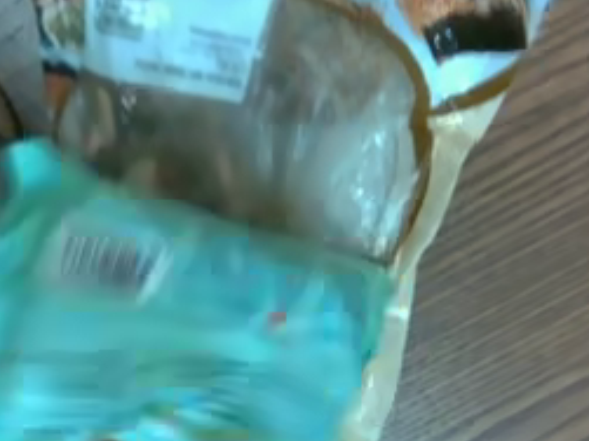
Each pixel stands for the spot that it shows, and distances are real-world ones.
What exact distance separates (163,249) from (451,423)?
5.86 inches

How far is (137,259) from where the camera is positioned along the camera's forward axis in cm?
18.1

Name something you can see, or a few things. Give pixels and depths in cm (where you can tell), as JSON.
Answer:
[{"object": "blurred teal plastic-wrapped packet", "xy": [174, 331], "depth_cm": 18.4}, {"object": "clear-and-brown snack bag", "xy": [271, 36]}]

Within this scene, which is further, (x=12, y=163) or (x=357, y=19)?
(x=357, y=19)

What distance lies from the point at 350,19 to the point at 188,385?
0.354 feet

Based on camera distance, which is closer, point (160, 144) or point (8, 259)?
point (8, 259)

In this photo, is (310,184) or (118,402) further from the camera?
(310,184)

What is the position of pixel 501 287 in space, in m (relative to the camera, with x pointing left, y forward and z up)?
(-0.068, 0.273, -0.023)

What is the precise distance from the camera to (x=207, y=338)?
0.187 m

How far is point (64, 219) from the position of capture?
0.585ft

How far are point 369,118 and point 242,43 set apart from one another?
42 mm

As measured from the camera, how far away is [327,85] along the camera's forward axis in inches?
8.54

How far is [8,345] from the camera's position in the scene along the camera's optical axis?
0.178 m

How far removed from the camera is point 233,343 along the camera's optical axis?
18.9cm

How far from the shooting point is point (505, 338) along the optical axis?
0.915ft

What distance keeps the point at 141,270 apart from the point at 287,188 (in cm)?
5.9

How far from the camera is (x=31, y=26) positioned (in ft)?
0.725

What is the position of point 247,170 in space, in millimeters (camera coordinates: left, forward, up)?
(14, 221, 14)
